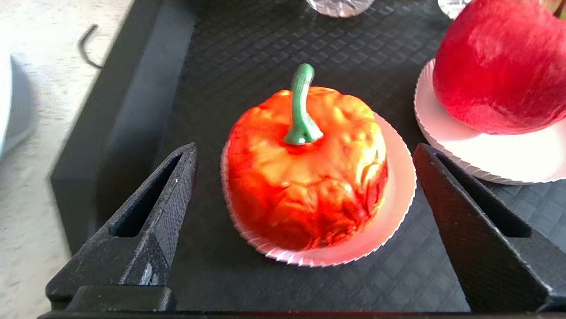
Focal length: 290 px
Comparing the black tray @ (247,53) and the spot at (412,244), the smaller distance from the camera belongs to the spot at (412,244).
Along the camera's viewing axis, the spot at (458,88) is 15.5 cm out.
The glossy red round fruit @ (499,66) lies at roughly 13.5 cm from the camera.
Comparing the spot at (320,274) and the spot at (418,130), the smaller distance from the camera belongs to the spot at (320,274).
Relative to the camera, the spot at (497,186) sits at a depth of 16.3 cm.
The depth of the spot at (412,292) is 13.5 cm.
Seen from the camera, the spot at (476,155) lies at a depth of 16.4 cm.
